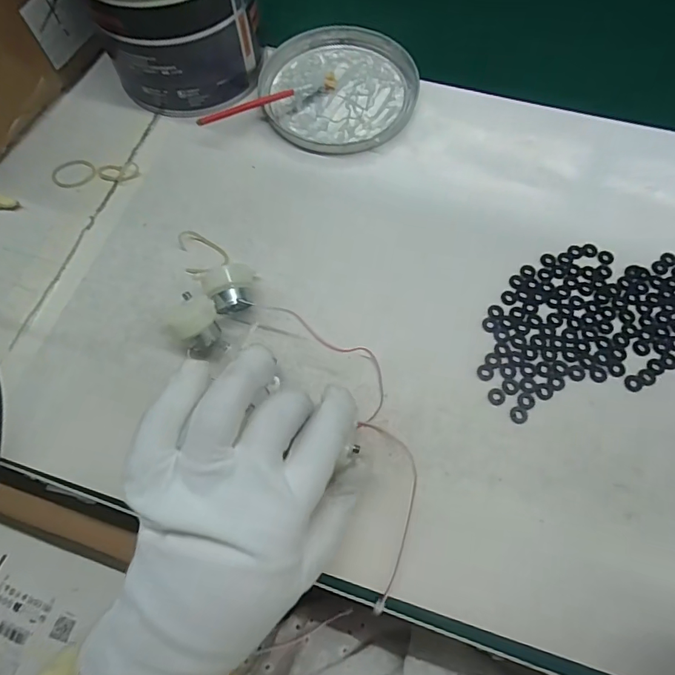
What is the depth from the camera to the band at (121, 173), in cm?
34.7
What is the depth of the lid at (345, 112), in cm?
37.5
